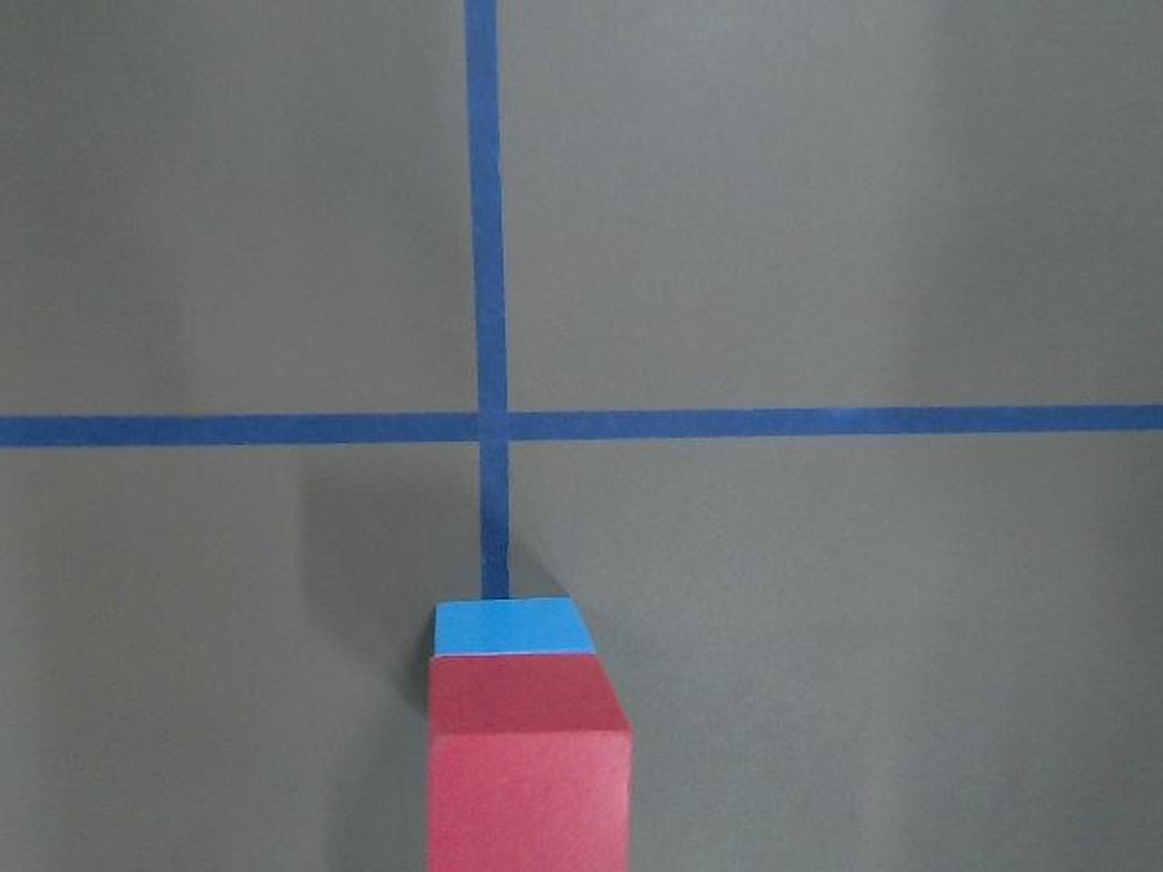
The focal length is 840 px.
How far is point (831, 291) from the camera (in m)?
0.301
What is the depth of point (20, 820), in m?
0.284
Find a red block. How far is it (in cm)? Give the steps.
Position in the image: (531, 731)
Endpoints: (429, 762), (631, 762)
Span in the image = 631 − 429 = 202 px
Actual span ≈ 5.0 cm
Depth = focal length × actual span ÷ span in the image = 840 × 5.0 ÷ 202 = 20.8 cm
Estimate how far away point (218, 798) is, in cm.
29.3
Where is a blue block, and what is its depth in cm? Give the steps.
Position in the image: (482, 627)
Endpoints: (436, 628), (583, 625)
Span in the image = √((583 − 436)² + (628 − 625)²) = 147 px
Actual span ≈ 4.7 cm
Depth = focal length × actual span ÷ span in the image = 840 × 4.7 ÷ 147 = 26.9 cm
